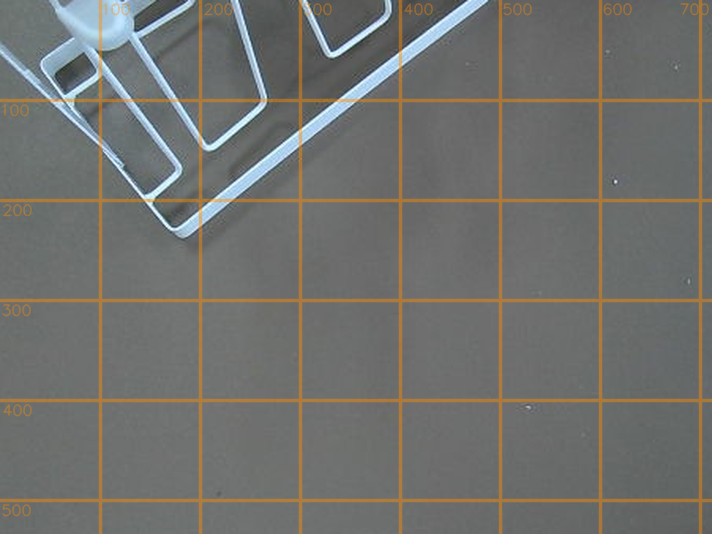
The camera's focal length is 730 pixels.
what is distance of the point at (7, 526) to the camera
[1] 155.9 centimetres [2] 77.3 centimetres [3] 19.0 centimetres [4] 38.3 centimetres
4
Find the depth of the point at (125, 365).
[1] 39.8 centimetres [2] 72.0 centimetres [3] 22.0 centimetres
1
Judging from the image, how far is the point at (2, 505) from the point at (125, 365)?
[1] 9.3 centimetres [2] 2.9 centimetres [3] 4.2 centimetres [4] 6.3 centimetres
1
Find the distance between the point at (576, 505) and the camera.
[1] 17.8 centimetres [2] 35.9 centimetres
2
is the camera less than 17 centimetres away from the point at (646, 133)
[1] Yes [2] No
2
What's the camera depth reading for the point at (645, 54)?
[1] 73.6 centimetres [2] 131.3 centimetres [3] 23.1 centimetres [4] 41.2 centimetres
4
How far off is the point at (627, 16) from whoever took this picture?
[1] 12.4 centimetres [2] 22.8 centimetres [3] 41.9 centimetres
3
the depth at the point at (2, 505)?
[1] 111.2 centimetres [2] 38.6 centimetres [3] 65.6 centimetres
2
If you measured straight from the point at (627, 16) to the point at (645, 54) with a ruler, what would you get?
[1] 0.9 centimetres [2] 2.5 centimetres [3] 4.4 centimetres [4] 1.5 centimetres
2
